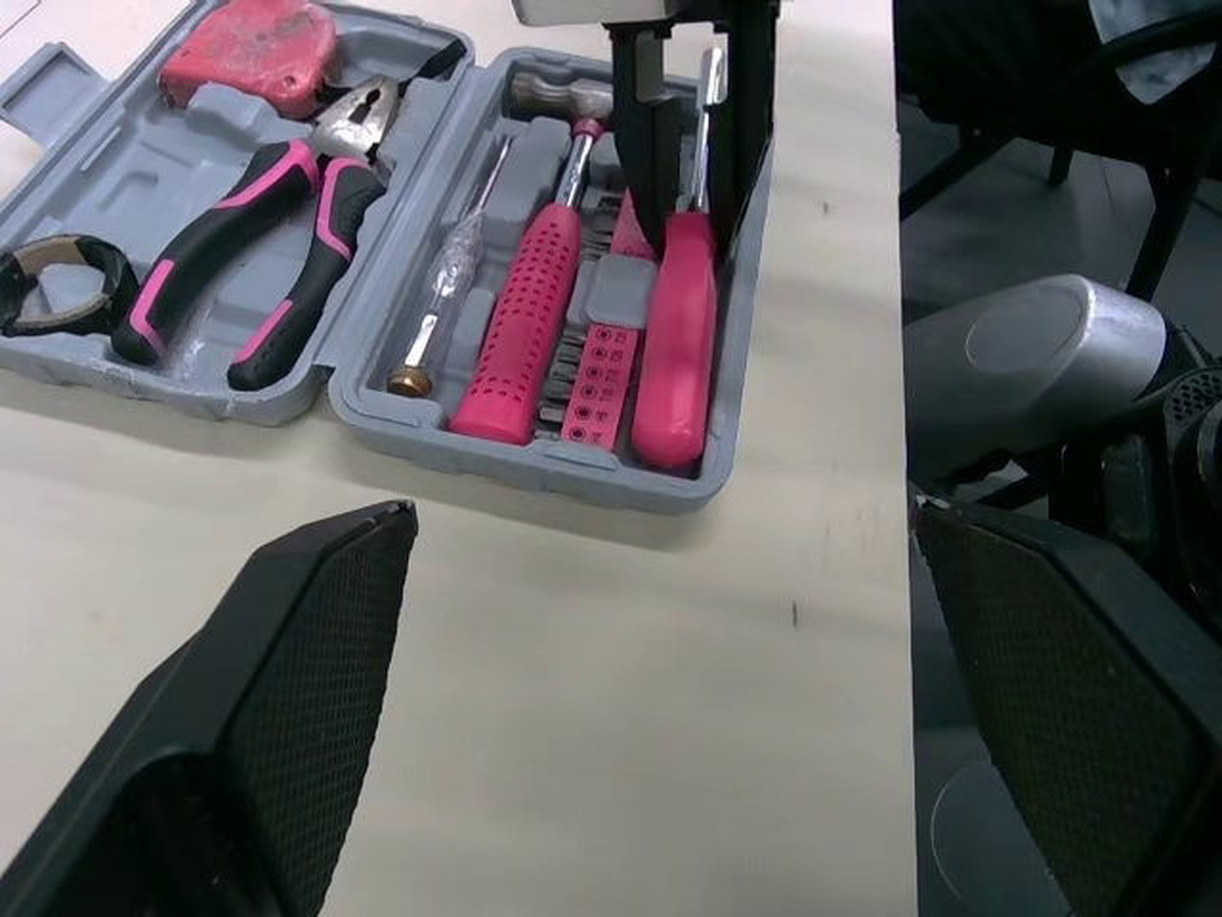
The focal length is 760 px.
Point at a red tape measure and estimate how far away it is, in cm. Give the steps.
Position in the image: (247, 48)
Endpoints: (180, 46), (336, 64)
Size in the image = √((336 - 180)² + (64 - 46)²) = 157 px
True size ≈ 5.9 cm
Depth = focal length × true size / size in the image = 760 × 5.9 / 157 = 28.6 cm
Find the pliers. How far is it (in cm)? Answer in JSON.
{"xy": [268, 220], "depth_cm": 26.1}
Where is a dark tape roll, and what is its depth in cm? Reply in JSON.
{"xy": [52, 287], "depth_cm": 23.7}
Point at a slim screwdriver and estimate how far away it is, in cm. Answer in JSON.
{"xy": [451, 279], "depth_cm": 25.0}
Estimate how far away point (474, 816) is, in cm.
18.1
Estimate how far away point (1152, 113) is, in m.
0.90
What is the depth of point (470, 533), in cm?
21.8
